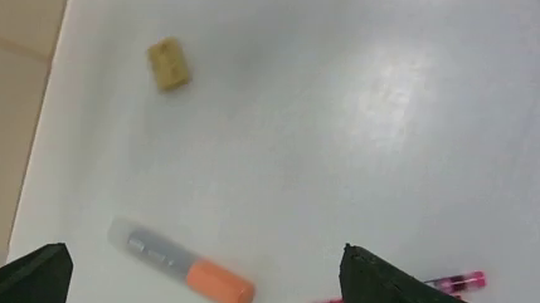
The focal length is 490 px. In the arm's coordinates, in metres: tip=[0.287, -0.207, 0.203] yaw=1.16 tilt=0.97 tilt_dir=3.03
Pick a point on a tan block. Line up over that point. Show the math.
Tan block: pixel (169, 63)
Spot straight below the gripper: (324, 232)
Gap right in the picture ≈ -0.104 m
Gap up in the picture ≈ 0.119 m
Picture right, in the arm's axes = (cos(yaw), sin(yaw)) = (cos(1.16), sin(1.16)) = (0.399, 0.917)
Picture up, in the arm's axes = (-sin(yaw), cos(yaw)) = (-0.917, 0.399)
Move = gap right * picture right + gap up * picture up = -0.104 * (0.399, 0.917) + 0.119 * (-0.917, 0.399) = (-0.151, -0.048) m
Goal = tip + move = (0.287, -0.207) + (-0.151, -0.048) = (0.136, -0.255) m
Distance to move = sqrt((-0.151)^2 + (-0.048)^2) = 0.158 m
Lined up before moving (within 0.02 m)? 0.158 >= 0.02, so no
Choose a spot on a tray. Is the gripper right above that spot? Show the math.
Tray: pixel (16, 32)
Spot straight below the gripper: (324, 232)
Gap right in the picture ≈ -0.206 m
Gap up in the picture ≈ 0.144 m
Picture right, in the arm's axes = (cos(yaw), sin(yaw)) = (cos(1.16), sin(1.16)) = (0.399, 0.917)
Picture up, in the arm's axes = (-sin(yaw), cos(yaw)) = (-0.917, 0.399)
Move = gap right * picture right + gap up * picture up = -0.206 * (0.399, 0.917) + 0.144 * (-0.917, 0.399) = (-0.214, -0.131) m
Goal = tip + move = (0.287, -0.207) + (-0.214, -0.131) = (0.073, -0.338) m
Distance to move = sqrt((-0.214)^2 + (-0.131)^2) = 0.251 m
Lined up (within 0.02 m)? 0.251 >= 0.02, so no
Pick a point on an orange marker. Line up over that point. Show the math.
Orange marker: pixel (186, 268)
Spot straight below the gripper: (324, 232)
Gap right in the picture ≈ -0.099 m
Gap up in the picture ≈ -0.027 m
Picture right, in the arm's axes = (cos(yaw), sin(yaw)) = (cos(1.16), sin(1.16)) = (0.399, 0.917)
Picture up, in the arm's axes = (-sin(yaw), cos(yaw)) = (-0.917, 0.399)
Move = gap right * picture right + gap up * picture up = -0.099 * (0.399, 0.917) + (-0.027) * (-0.917, 0.399) = (-0.015, -0.102) m
Goal = tip + move = (0.287, -0.207) + (-0.015, -0.102) = (0.272, -0.309) m
Distance to move = sqrt((-0.015)^2 + (-0.102)^2) = 0.103 m
Lined up before moving (within 0.02 m)? 0.103 >= 0.02, so no
